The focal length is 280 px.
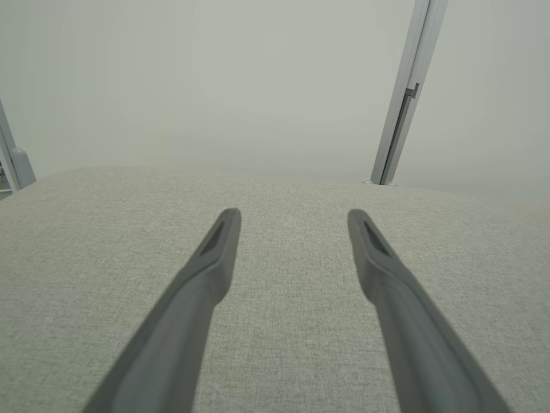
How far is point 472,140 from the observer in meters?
0.68

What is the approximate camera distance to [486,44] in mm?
566

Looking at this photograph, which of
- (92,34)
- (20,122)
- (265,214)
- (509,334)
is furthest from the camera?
(20,122)

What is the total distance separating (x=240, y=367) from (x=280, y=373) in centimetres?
2.6

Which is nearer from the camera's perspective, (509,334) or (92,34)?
(509,334)

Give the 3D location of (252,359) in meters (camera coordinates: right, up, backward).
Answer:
(-0.015, -0.103, -0.193)

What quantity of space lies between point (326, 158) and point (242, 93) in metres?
0.27

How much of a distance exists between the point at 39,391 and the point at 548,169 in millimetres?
1056

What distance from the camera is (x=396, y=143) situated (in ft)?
2.33

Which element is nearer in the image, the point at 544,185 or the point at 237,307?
the point at 237,307

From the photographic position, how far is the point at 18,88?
73.3 cm

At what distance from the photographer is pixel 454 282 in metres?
0.25

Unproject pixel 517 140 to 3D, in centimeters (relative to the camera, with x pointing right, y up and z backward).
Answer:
(63.1, 17.3, -66.3)

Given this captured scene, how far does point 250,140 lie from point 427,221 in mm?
508

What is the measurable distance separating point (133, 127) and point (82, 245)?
1.828ft

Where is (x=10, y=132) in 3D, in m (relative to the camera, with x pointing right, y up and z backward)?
(-0.726, 0.204, -0.803)

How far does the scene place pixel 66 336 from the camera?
8.09 inches

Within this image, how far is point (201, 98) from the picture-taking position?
697mm

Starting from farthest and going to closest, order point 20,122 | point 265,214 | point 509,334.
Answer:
point 20,122 → point 265,214 → point 509,334

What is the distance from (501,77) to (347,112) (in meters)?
0.37

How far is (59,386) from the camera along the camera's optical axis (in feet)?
0.59

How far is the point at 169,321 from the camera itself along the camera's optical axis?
0.07m
